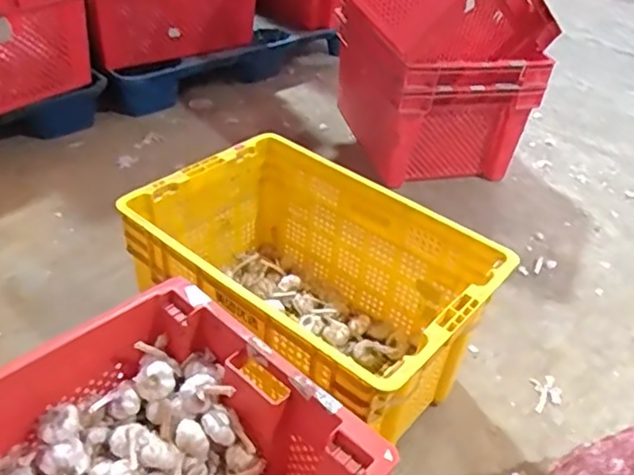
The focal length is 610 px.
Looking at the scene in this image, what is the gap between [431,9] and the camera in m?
1.443

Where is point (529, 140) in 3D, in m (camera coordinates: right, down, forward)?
(0.738, -0.337, 2.104)

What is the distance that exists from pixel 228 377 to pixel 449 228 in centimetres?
49.3

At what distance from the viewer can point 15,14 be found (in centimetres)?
146.5

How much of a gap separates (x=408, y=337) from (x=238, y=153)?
507 millimetres

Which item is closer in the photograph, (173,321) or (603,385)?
(173,321)

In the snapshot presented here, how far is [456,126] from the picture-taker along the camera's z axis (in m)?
1.716

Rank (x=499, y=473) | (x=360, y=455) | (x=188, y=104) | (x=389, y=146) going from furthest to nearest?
(x=188, y=104) → (x=389, y=146) → (x=499, y=473) → (x=360, y=455)

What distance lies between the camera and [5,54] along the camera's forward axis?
1487 mm

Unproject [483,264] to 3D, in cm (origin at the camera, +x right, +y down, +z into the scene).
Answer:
(29.4, 4.8, 107.4)

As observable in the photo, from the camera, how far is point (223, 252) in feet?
4.320

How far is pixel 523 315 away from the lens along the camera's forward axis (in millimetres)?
1407

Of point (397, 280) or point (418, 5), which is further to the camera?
point (418, 5)

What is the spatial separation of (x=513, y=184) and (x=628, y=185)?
42.4cm

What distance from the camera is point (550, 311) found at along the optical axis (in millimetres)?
1427

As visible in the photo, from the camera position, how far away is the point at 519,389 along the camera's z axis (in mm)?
1217

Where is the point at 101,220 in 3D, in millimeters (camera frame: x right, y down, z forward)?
(-540, -43, 1517)

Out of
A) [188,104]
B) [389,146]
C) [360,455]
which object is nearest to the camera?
[360,455]

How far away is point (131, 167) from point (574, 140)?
153.5 cm

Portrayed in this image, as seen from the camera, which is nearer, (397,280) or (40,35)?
(397,280)

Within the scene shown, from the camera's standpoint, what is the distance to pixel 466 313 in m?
0.918

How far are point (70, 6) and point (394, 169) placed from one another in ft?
3.239

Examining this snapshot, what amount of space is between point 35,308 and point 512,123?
133.9 cm
